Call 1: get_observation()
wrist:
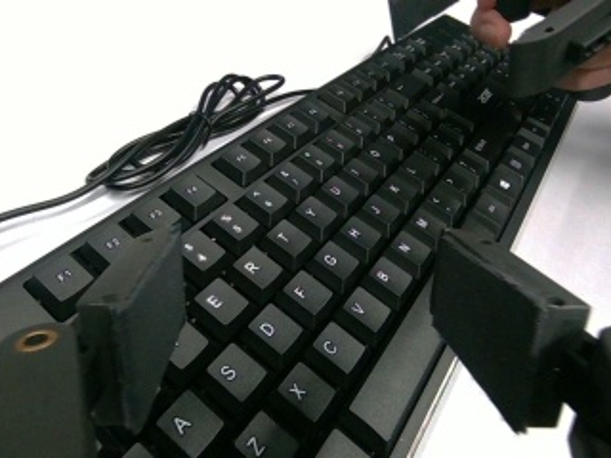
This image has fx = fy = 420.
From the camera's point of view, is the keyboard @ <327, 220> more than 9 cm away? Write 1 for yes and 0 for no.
1
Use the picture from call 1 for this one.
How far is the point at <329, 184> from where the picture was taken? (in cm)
It's 18.4 cm away.
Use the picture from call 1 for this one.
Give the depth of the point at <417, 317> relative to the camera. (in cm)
Estimated at 15.2 cm.
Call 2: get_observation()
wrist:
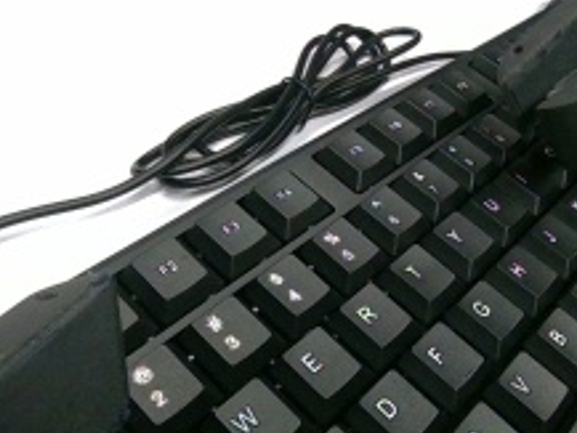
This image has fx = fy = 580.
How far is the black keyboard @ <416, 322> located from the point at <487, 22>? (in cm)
About 19.2 cm apart.
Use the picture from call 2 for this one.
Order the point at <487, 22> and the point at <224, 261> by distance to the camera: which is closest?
The point at <224, 261> sits closer.
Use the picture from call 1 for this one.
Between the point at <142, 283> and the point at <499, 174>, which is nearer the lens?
Pretty sure it's the point at <142, 283>.
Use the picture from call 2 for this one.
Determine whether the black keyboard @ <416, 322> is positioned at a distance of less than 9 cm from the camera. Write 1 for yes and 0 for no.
0
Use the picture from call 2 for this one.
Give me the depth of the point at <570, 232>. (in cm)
Roughly 16.4 cm.
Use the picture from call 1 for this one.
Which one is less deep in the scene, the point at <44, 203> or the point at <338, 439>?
The point at <338, 439> is nearer.
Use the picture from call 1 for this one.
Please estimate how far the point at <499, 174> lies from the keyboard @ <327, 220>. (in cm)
approx 11.0 cm
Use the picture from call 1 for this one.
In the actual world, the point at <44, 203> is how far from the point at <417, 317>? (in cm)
Around 14.9 cm.
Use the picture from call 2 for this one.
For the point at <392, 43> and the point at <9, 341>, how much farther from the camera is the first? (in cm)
Looks like 18.4 cm.
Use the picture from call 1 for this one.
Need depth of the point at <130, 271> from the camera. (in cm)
Around 7.4 cm.
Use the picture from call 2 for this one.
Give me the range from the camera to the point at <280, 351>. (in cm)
Maybe 13.2 cm.
